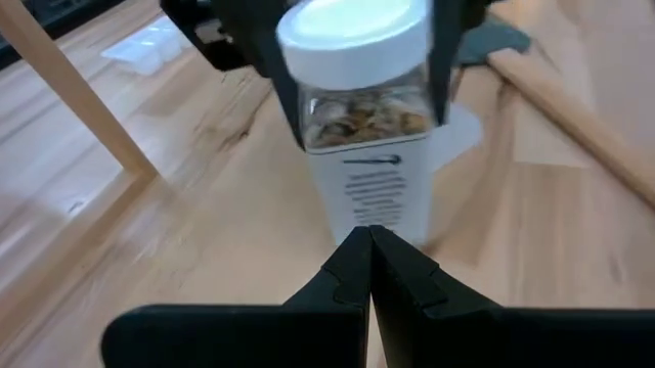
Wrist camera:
> Is the gap between the camera and the point at 231,115 smaller than 400mm? (yes/no)
yes
> Find the distance between the point at 222,223 and the camera. Report lengths in mm.
192mm
> What is the depth value of the point at 471,85 (mm)?
236mm
> Could you check which is nearer to the camera, the point at 334,82 or the point at 254,35?
the point at 334,82
> What is the distance between the camera and the point at 481,249 (mm)?
153mm
